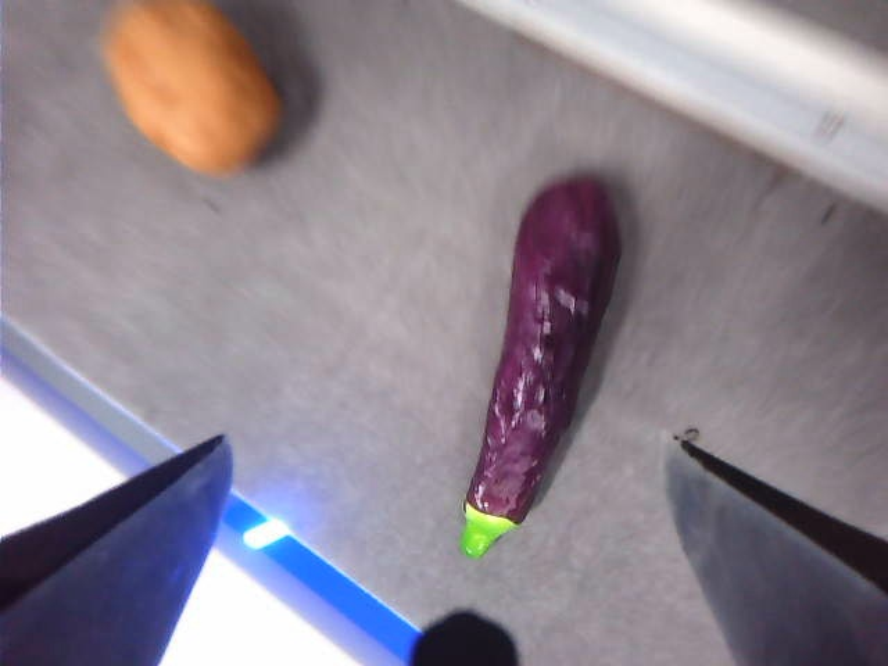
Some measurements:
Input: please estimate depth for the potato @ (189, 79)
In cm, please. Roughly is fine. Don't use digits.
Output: Twenty-six centimetres
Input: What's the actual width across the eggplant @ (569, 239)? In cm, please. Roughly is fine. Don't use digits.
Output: Four centimetres
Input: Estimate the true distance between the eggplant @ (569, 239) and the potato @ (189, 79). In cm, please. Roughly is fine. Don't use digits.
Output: Seventeen centimetres
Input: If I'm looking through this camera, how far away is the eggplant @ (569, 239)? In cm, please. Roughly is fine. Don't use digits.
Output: Twenty-five centimetres
